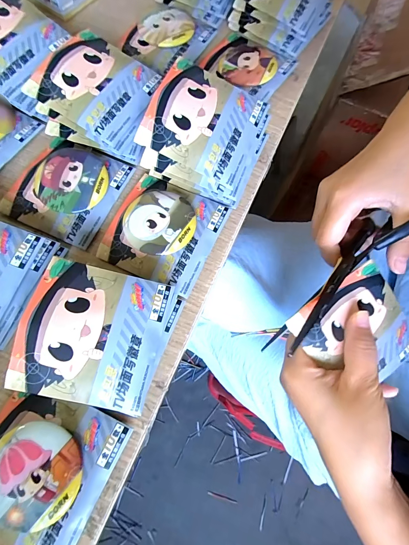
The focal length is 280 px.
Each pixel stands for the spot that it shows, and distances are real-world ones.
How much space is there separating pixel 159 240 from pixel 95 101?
0.402 ft

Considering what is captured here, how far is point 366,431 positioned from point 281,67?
323 millimetres

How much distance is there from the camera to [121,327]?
7.01 inches

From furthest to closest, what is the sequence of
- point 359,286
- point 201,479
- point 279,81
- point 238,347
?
1. point 201,479
2. point 238,347
3. point 279,81
4. point 359,286

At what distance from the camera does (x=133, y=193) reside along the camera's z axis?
239 mm

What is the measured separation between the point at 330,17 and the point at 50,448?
0.472 metres

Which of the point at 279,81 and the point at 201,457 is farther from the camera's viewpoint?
the point at 201,457

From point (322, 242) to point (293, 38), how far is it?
216 millimetres

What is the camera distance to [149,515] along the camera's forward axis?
0.766 m

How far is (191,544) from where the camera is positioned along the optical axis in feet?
2.466

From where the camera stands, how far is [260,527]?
2.508ft

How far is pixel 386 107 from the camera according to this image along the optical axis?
19.28 inches

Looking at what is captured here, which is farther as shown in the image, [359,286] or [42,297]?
[359,286]

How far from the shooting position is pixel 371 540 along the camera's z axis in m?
0.166

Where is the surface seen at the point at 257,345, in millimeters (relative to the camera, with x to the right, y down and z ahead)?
(66, 90, 348)

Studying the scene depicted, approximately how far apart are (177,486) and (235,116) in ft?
3.037

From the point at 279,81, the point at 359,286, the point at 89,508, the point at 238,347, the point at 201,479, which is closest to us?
the point at 89,508

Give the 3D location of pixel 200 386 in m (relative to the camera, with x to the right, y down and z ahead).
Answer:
(-0.013, 0.349, 0.858)

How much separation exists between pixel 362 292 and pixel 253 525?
0.879 metres

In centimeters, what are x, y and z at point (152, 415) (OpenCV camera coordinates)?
(-3.5, 9.7, 19.1)

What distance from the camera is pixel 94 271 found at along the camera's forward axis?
18.8cm

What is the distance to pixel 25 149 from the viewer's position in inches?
9.86

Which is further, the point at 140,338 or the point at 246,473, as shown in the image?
the point at 246,473
